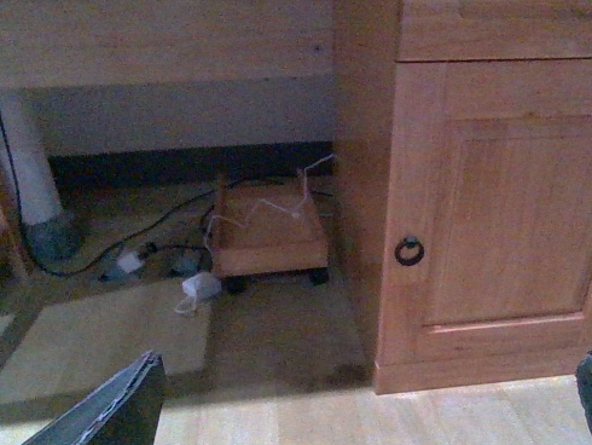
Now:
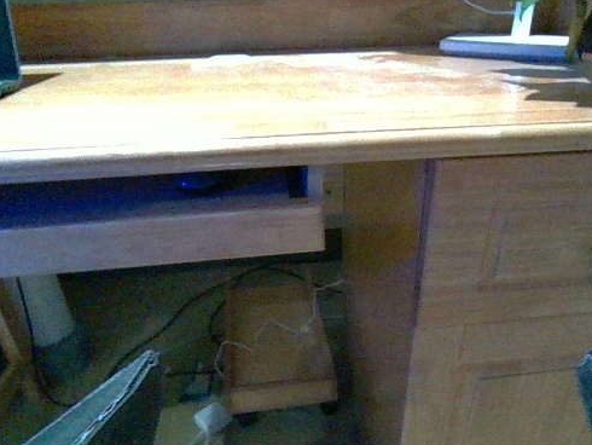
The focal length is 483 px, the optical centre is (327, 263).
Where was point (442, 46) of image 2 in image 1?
hidden
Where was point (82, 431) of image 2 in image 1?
on the gripper
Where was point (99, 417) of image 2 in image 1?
on the gripper
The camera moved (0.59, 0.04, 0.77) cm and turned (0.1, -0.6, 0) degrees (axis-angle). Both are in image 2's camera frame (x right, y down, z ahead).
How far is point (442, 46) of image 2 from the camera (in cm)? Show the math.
Same point in image 1: hidden, so can't triangulate
Depth ~ 81.2 cm
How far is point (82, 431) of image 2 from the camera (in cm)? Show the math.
Same point in image 1: it moves with the camera, so can't triangulate
Depth ~ 7.4 cm
